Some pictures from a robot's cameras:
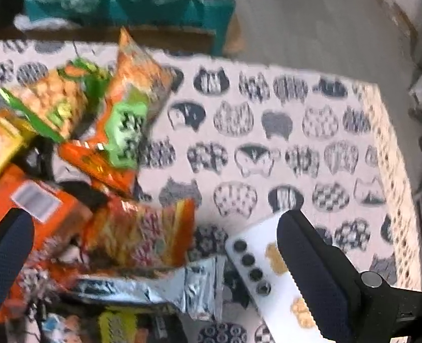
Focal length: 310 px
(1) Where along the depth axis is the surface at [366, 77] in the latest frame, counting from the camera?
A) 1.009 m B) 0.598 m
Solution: A
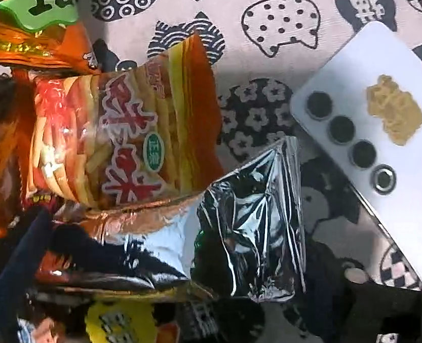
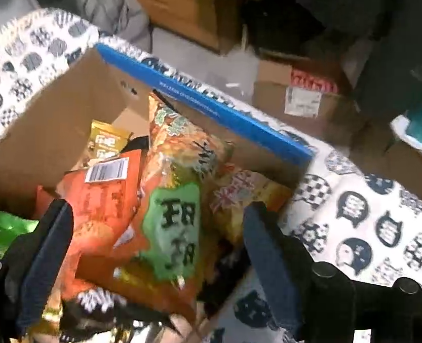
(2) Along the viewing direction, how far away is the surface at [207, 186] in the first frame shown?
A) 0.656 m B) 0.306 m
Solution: B
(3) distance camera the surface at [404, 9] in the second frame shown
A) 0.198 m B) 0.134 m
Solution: B
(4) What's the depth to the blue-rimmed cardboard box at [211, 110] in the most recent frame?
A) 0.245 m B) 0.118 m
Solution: A
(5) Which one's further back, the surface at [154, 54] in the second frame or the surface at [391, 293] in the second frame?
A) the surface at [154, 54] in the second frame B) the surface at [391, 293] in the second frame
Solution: A
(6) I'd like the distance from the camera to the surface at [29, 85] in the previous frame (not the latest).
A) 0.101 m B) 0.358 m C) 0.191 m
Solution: A
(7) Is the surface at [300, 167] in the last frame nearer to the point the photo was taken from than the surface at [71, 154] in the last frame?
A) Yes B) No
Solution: A
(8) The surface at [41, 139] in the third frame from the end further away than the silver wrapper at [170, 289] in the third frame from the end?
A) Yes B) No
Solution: A
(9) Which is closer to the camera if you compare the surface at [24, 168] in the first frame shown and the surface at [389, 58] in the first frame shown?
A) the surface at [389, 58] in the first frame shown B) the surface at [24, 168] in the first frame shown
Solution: B
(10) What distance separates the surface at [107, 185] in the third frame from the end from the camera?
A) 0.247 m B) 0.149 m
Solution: A
